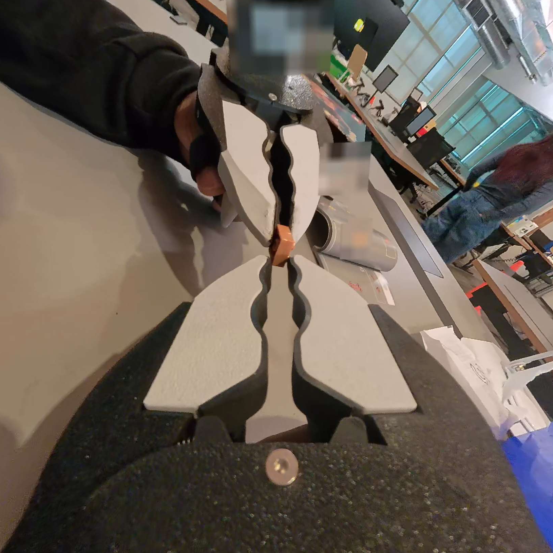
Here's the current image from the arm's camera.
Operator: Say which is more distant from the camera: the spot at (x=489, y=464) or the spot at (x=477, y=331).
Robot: spot at (x=477, y=331)
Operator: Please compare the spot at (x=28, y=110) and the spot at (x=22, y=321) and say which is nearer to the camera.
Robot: spot at (x=22, y=321)
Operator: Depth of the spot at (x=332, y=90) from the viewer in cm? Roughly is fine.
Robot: 325
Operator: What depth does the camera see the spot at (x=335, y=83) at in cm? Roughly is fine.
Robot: 302
